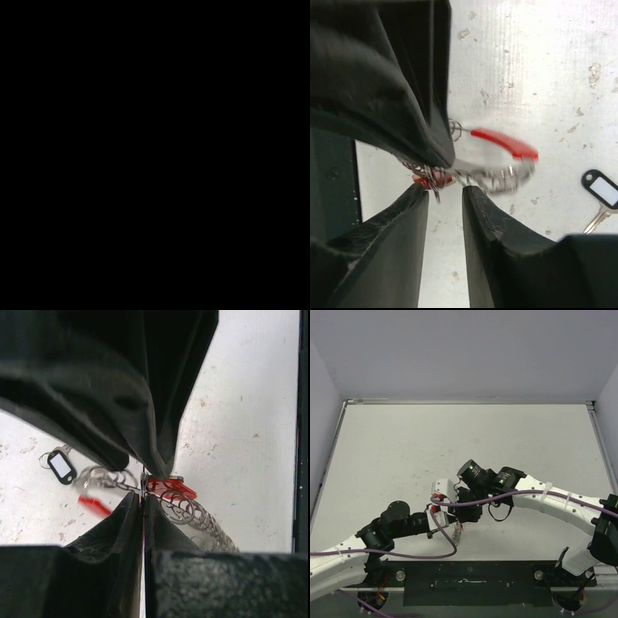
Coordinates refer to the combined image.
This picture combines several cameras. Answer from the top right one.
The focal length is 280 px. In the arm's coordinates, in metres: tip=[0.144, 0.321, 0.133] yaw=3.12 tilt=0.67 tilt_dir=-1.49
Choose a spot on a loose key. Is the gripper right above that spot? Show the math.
Loose key: at (606, 193)
Going straight down, the gripper lands at: (456, 146)
Offset right in the picture ~ 0.146 m
Offset up in the picture ~ -0.043 m
Picture right, in the arm's axes = (cos(yaw), sin(yaw)) = (cos(3.12), sin(3.12)) = (-1.000, 0.022)
Picture up, in the arm's axes = (-sin(yaw), cos(yaw)) = (-0.022, -1.000)
Move = offset right * picture right + offset up * picture up = 0.146 * (-1.000, 0.022) + (-0.043) * (-0.022, -1.000) = (-0.145, 0.046) m
New position = tip + move = (0.144, 0.321) + (-0.145, 0.046) = (-0.001, 0.367) m
Length of the move = sqrt((-0.145)**2 + 0.046**2) = 0.152 m
Lined up (within 0.02 m)? 0.152 >= 0.02, so no
